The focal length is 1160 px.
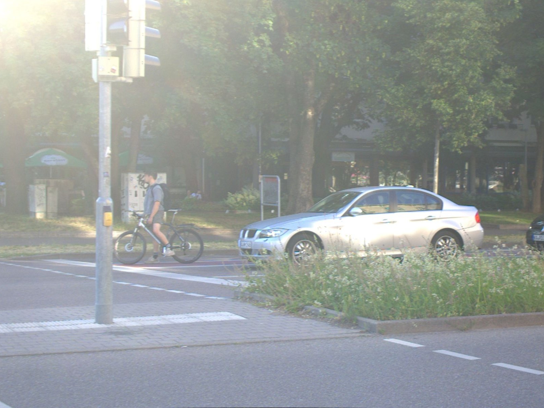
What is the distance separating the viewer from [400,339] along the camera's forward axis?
10.4m

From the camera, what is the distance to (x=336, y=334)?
10641mm

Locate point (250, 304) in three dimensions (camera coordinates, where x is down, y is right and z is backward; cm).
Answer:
(108, -23, -1273)

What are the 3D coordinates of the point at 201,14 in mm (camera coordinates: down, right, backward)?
(-4698, -1761, -28975)

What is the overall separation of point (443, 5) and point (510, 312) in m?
19.2

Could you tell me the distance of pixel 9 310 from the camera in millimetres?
12526

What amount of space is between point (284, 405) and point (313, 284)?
4909 millimetres

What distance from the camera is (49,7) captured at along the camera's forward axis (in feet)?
91.6

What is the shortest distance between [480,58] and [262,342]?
23175mm

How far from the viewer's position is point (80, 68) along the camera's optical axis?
90.8 ft

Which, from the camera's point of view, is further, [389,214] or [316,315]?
[389,214]

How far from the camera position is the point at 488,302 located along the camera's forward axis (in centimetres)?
1143

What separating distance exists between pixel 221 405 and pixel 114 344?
8.26 feet

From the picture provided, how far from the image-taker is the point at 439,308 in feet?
35.9

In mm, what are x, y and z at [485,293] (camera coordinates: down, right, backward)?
(873, 2106, -11499)

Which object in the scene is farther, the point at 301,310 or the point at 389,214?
the point at 389,214

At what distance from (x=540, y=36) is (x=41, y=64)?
17.9 metres

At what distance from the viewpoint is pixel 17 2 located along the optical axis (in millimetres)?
28527

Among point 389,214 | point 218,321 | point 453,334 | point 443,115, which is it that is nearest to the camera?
point 453,334

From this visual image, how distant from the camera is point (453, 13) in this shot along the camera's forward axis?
29.6 m

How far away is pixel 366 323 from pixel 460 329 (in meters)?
0.86

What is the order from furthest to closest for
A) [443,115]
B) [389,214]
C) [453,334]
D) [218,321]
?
[443,115], [389,214], [218,321], [453,334]

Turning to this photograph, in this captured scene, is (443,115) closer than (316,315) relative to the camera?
No
